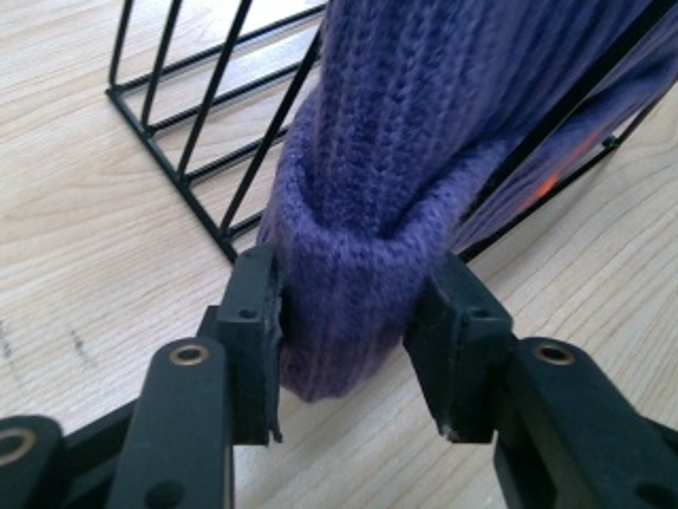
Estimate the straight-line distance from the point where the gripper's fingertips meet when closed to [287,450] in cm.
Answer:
6.9

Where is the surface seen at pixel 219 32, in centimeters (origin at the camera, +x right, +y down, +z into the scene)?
(-6.4, -11.7, 23.8)

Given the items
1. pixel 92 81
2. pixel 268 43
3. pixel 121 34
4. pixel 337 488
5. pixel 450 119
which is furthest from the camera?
pixel 268 43

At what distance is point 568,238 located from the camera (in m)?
0.210

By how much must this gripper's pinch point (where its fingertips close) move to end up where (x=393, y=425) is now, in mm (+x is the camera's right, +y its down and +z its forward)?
(19, 51, 45)

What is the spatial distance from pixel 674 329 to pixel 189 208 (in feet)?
0.661

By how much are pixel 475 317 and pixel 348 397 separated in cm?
9.6

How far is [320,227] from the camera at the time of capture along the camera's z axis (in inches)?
3.15

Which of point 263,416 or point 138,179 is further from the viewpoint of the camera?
point 138,179

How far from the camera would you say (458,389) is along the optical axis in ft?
0.255

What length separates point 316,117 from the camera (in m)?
0.074

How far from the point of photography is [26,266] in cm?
16.2

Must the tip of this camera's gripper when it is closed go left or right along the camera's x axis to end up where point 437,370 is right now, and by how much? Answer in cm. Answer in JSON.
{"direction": "right", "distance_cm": 1.8}

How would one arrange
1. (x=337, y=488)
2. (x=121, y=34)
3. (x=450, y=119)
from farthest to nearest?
1. (x=121, y=34)
2. (x=337, y=488)
3. (x=450, y=119)

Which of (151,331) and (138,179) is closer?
(151,331)

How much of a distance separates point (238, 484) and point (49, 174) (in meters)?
0.144

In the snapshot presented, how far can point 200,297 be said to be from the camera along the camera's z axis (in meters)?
0.168

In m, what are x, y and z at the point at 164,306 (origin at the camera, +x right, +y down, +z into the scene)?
(-0.065, 0.019, 0.164)

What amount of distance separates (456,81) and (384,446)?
0.122 meters

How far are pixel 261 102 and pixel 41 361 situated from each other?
0.477ft

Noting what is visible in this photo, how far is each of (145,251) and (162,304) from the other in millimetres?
24

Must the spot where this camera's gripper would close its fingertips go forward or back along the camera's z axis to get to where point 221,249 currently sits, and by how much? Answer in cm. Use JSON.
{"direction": "forward", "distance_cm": 6.4}

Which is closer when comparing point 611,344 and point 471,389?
point 471,389

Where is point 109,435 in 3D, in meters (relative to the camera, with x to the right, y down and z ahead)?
(-0.032, 0.025, 0.061)

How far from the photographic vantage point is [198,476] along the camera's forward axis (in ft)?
0.157

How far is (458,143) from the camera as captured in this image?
8.0 cm

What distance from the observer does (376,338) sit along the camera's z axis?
90 millimetres
